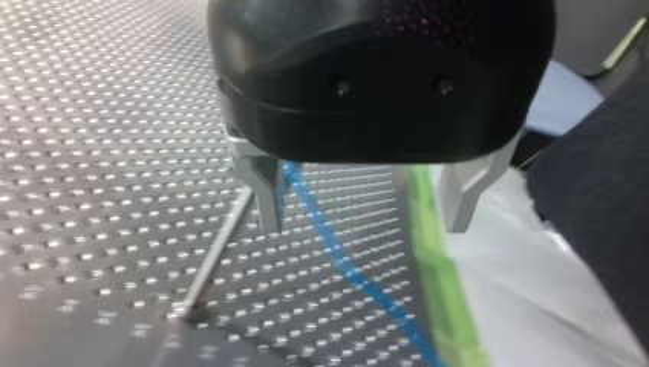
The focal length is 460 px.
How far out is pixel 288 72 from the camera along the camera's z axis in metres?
0.078

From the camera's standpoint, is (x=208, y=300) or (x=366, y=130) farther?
(x=208, y=300)

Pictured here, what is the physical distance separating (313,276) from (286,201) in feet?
0.299

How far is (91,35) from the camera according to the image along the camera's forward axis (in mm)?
497

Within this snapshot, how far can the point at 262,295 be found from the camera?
32.4cm

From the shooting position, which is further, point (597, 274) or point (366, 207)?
point (597, 274)

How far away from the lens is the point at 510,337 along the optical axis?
441 mm

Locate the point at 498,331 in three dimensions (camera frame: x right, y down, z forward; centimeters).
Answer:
(15.8, 12.5, 43.7)

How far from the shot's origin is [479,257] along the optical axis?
541 mm

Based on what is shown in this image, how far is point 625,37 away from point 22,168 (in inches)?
50.53

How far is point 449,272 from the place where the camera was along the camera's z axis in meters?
0.474

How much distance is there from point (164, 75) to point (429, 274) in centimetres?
35.0

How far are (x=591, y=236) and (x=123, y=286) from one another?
0.724m

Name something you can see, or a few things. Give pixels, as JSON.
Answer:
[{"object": "cable", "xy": [337, 253]}]

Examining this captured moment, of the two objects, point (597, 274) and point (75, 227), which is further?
point (597, 274)

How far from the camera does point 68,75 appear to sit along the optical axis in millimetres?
419

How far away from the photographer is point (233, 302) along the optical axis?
0.308 metres

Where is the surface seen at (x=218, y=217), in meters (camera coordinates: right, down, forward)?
(-0.088, 0.016, 0.366)
